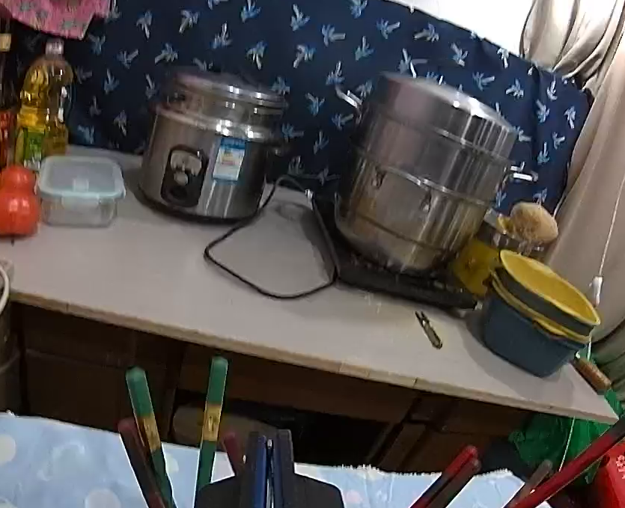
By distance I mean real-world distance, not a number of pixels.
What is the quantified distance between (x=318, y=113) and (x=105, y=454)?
0.874 metres

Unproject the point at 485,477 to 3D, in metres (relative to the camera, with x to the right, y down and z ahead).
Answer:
(0.235, 0.283, 0.524)

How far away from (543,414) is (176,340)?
77.1cm

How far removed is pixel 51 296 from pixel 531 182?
103.3 centimetres

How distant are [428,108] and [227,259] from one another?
1.319ft

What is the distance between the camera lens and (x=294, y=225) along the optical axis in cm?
97.2

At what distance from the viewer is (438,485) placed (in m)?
0.233

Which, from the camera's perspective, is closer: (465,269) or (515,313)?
(515,313)

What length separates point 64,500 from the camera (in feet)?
0.954

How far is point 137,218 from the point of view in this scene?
0.768 metres

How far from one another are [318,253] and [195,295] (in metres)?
0.321

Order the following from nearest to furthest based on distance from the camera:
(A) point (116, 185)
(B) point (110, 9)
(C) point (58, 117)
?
(A) point (116, 185) → (C) point (58, 117) → (B) point (110, 9)

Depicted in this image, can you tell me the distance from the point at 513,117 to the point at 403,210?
1.722ft

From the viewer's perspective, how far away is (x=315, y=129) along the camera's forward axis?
1063 millimetres

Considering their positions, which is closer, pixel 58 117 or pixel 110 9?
pixel 58 117

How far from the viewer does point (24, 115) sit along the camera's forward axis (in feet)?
2.332

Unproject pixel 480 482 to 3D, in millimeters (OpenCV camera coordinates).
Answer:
(222, 282, 510)

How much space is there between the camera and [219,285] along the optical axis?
660 millimetres

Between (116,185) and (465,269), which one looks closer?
(116,185)

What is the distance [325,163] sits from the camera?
3.672 ft

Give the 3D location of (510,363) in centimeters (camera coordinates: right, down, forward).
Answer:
(35.5, 18.2, 75.2)

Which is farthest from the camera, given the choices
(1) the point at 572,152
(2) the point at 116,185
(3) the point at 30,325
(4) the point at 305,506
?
(1) the point at 572,152

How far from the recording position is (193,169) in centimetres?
75.3
